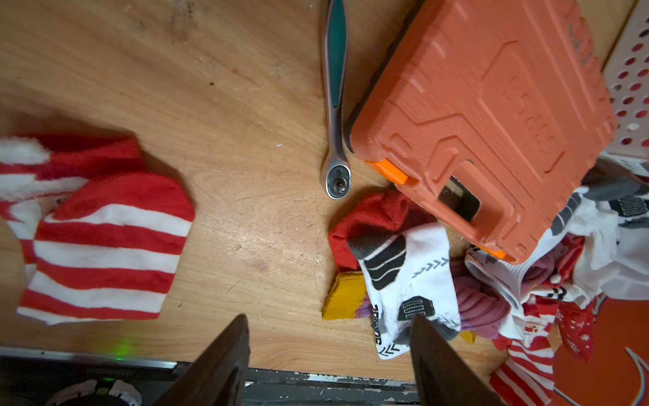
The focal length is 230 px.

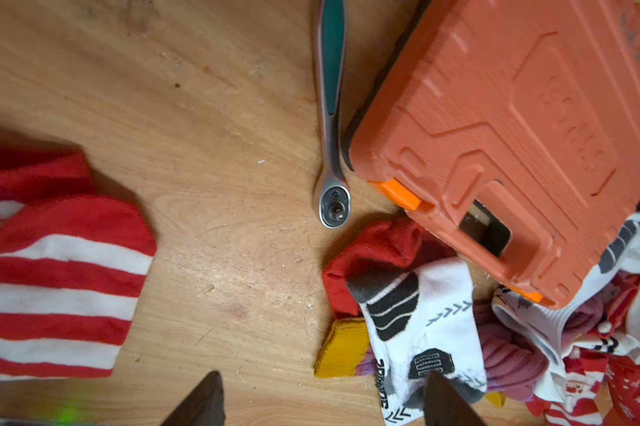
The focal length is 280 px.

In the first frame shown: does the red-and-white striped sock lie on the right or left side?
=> left
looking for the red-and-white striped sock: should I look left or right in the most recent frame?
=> left
